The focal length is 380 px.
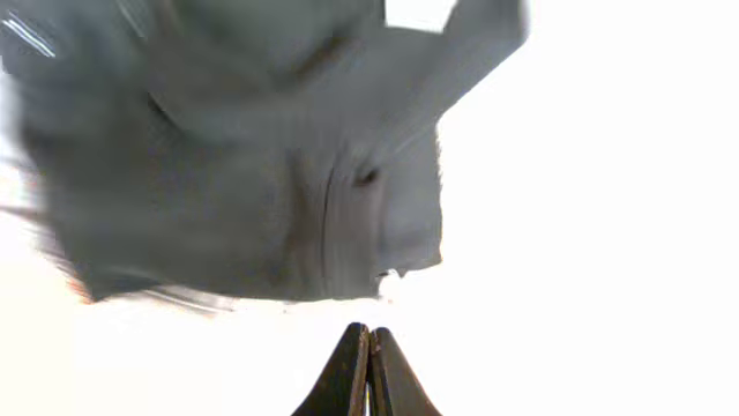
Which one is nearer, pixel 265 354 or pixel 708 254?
pixel 265 354

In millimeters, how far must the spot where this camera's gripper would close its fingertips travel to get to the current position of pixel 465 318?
222

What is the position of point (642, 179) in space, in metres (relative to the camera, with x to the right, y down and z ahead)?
(0.233, -0.025, 0.318)

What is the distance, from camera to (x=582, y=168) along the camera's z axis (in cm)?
30.4

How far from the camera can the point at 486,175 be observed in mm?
287

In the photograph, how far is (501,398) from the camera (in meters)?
0.31

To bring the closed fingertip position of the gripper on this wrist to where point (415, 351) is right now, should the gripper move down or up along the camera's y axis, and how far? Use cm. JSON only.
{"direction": "down", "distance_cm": 7.7}

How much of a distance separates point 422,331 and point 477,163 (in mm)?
135

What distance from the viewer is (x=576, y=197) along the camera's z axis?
12.15 inches

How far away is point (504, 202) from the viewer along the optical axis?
29.4 cm

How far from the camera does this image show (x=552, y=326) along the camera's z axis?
0.32 m

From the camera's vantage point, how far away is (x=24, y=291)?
22.4cm

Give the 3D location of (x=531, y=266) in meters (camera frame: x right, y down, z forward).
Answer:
(0.132, 0.047, 0.306)

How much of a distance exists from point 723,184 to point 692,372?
0.602ft

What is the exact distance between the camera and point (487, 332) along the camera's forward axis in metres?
0.30

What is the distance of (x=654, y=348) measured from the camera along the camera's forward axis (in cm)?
34.8

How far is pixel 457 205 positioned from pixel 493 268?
0.202 feet

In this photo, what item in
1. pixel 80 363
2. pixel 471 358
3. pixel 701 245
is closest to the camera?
pixel 80 363

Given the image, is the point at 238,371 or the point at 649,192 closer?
the point at 238,371

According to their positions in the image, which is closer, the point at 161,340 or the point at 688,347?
the point at 161,340

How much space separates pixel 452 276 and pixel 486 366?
0.09 metres

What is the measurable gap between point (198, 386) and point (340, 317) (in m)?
0.11

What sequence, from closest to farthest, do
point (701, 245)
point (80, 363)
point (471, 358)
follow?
point (80, 363), point (471, 358), point (701, 245)

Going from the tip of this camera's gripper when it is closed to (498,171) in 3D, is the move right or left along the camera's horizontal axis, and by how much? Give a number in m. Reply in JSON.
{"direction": "right", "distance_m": 0.099}

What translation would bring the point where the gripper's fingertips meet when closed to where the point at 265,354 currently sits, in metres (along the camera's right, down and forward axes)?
(-0.073, 0.069, 0.168)

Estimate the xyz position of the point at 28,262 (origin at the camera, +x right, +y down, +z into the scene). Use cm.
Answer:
(-20.6, 3.3, 22.3)

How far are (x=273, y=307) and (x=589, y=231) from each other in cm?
26.4
